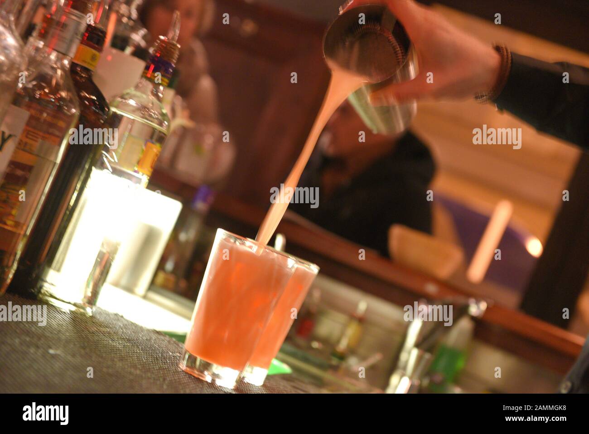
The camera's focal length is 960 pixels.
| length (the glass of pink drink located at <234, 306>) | 0.12 metres |
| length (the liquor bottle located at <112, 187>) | 0.27 metres |
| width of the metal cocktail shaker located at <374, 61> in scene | 0.08 metres |
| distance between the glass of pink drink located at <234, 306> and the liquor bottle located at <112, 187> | 0.15 metres |
